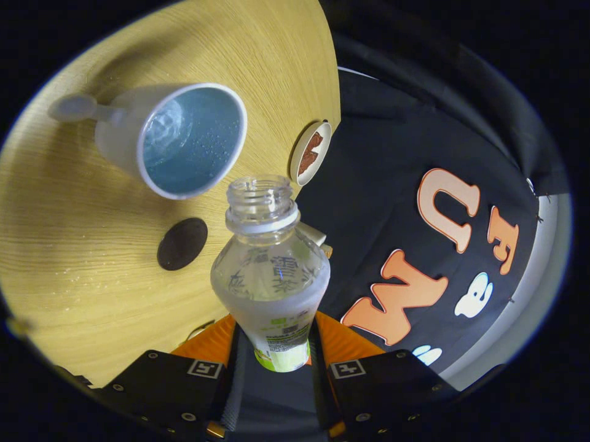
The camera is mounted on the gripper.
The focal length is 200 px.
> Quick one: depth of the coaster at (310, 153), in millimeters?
528 mm
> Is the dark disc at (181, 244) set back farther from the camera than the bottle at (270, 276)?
yes
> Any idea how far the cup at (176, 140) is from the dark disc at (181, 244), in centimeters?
20.2 cm
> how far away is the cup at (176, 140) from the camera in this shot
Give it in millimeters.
140 mm
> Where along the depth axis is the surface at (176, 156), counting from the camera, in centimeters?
14.2 cm
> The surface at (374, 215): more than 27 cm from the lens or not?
yes
